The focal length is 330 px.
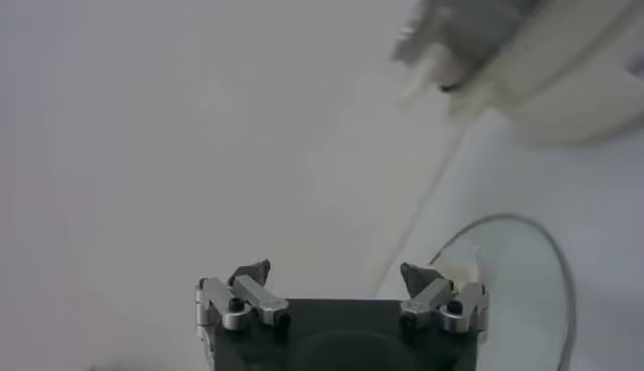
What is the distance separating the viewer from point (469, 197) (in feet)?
1.73

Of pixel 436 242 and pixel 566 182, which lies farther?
pixel 436 242

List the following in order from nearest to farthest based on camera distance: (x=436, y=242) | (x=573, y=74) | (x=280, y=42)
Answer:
(x=573, y=74)
(x=436, y=242)
(x=280, y=42)

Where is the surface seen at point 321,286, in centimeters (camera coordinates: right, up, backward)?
(-0.5, -21.9, -73.0)

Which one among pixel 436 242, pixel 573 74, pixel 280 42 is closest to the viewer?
pixel 573 74

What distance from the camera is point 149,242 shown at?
28.23 inches

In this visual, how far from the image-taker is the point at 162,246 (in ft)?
2.36

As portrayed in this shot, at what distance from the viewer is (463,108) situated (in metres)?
0.33

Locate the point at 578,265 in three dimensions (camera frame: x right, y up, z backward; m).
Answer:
(0.231, -0.071, -0.298)

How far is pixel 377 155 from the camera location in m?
0.70

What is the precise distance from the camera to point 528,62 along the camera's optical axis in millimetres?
278

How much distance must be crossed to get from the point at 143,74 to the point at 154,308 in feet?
1.66

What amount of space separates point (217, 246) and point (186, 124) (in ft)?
0.87

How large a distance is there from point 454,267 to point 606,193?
0.713 feet

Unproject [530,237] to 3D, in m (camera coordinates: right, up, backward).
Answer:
(0.230, -0.056, -0.365)

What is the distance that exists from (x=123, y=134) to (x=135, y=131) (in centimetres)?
2.7

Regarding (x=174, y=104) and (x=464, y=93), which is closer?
(x=464, y=93)

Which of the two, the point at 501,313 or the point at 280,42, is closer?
the point at 501,313

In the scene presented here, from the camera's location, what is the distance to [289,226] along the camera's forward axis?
2.339 ft

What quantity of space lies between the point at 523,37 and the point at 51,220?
0.90m

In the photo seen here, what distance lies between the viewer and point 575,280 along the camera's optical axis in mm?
294

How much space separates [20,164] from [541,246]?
0.95 metres

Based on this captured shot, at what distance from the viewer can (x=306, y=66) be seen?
2.210 ft
